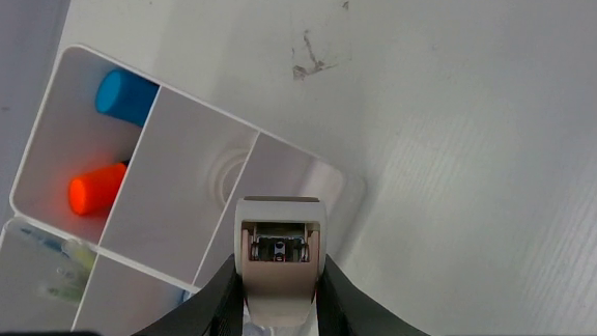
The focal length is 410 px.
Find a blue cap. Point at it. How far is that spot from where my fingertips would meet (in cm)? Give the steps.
Where the fingertips would meet: pixel (282, 257), depth ≈ 14.9 cm
Blue cap: pixel (124, 98), depth ≈ 22.9 cm
Ahead = object depth − fingertip depth = 22.9 − 14.9 = 8.0 cm
Right of the fingertips ≈ -8.9 cm
Down from the fingertips ≈ -8.0 cm
Straight-line distance = √(ahead² + right² + down²) = √(8.0² + (-8.9)² + (-8.0)²) = 14.4 cm
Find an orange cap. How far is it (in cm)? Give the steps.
Position in the image: (92, 191)
Edge pixels: (93, 172), (105, 207)
Size in pixels = √((105 − 93)² + (207 − 172)²) = 37 px
True size ≈ 2.2 cm
Depth = focal length × true size / size in pixels = 410 × 2.2 / 37 = 24.4 cm
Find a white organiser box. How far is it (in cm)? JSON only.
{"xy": [164, 239], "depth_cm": 25.0}
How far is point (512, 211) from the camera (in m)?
0.247
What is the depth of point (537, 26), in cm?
24.1
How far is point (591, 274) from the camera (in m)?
0.232
